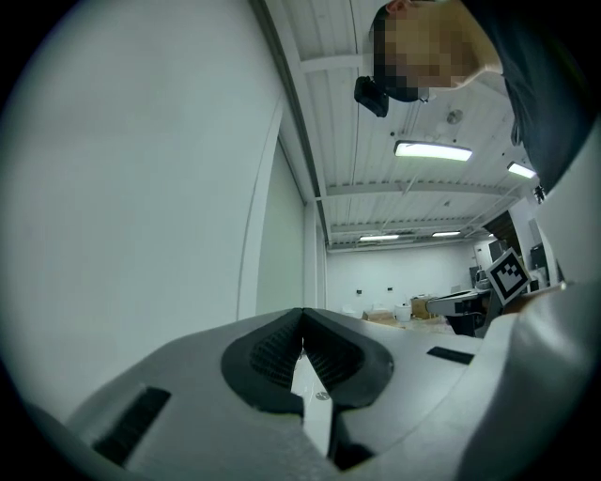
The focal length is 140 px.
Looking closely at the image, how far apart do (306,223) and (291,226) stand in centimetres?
80.8

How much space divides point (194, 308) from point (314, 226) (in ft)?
7.116

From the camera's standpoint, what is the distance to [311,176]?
7.132ft

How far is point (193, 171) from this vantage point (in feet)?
0.727

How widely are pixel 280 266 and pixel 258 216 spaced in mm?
722

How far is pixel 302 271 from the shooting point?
6.599 feet

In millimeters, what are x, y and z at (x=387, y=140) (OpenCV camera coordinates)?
(1172, -1315, 1476)

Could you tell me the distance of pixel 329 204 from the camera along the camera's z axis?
9.800 feet

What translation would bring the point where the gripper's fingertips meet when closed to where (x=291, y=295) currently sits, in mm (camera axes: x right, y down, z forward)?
(-83, 519, 1273)

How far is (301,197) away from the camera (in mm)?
2286

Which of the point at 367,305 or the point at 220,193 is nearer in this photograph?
the point at 220,193

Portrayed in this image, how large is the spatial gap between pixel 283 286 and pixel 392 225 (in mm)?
3831

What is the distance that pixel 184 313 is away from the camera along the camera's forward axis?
186mm

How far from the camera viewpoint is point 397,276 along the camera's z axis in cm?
438.3

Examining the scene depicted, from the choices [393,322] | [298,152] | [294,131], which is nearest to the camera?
[294,131]

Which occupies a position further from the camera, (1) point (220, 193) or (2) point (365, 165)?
(2) point (365, 165)

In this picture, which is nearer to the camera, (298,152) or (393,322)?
(298,152)

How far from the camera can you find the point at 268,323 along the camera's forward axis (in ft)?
0.261

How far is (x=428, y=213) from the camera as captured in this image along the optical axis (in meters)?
3.013

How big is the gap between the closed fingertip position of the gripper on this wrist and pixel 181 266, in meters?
0.223

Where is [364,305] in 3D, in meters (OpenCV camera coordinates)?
(2.284, 2.313, 4.403)

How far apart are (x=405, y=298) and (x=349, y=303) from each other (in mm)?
1991

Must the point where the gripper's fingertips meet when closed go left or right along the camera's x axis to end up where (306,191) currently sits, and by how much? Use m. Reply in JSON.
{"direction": "right", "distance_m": 0.110}

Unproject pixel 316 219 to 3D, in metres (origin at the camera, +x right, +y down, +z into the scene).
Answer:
(0.403, -0.450, 3.155)

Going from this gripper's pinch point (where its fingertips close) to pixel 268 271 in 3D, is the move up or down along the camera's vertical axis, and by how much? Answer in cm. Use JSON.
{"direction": "down", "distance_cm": 15.4}

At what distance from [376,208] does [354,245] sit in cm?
217.4

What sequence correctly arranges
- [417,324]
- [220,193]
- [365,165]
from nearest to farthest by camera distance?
1. [220,193]
2. [365,165]
3. [417,324]
